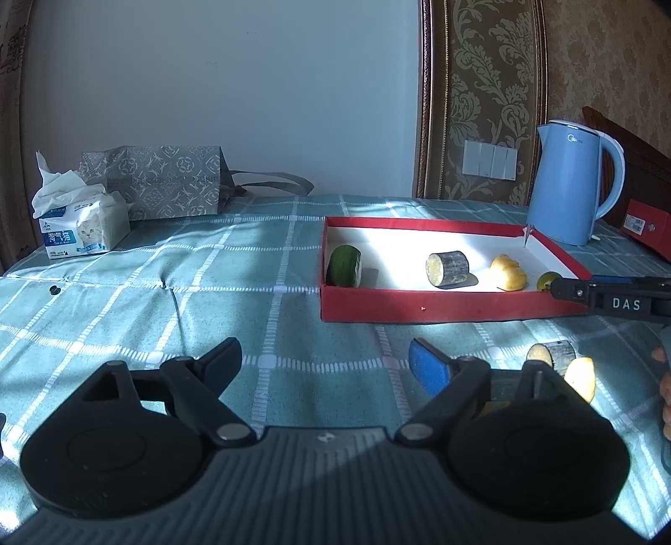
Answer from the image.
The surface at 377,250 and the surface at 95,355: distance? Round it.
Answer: Just about 32 centimeters.
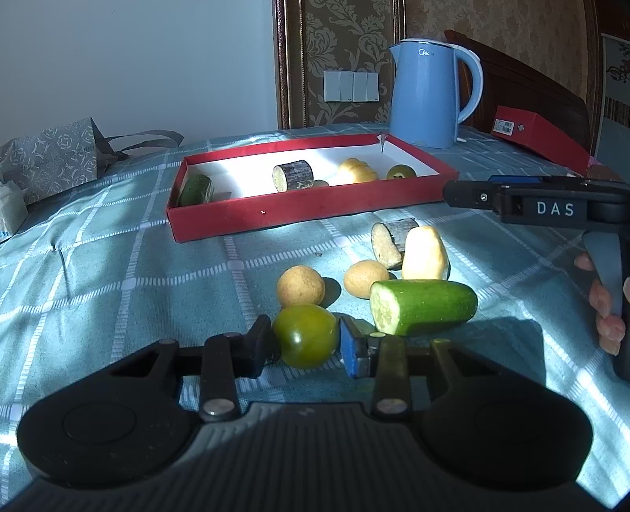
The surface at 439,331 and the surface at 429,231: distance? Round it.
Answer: Just about 6 centimeters.
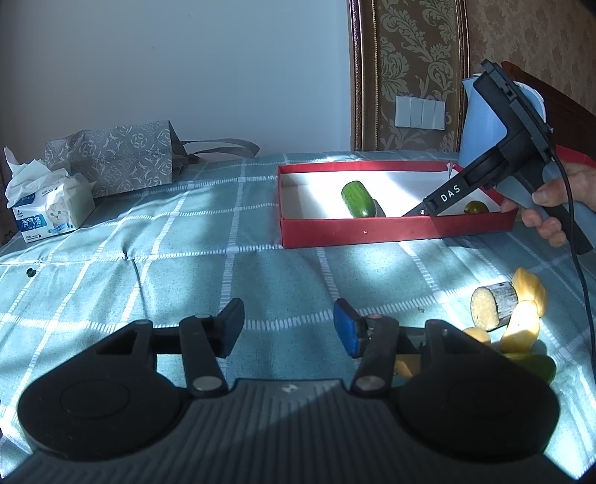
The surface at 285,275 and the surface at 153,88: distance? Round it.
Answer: Just about 68 centimeters.
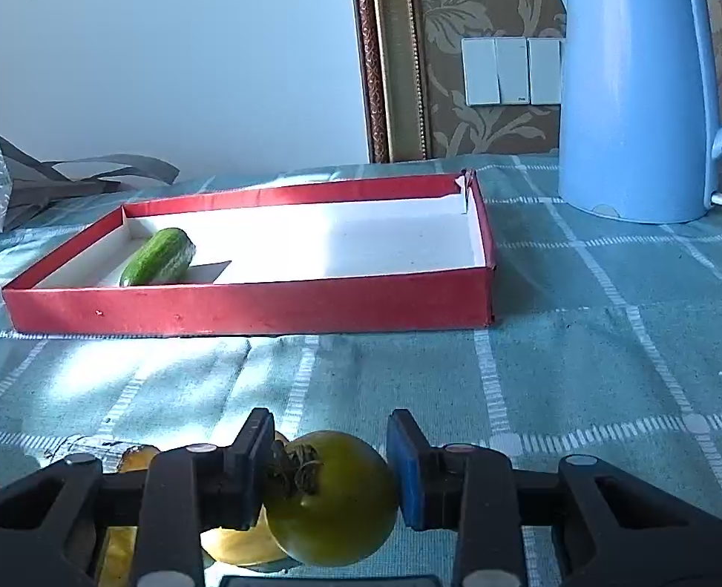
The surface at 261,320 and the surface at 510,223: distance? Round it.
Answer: Just about 23 centimeters.
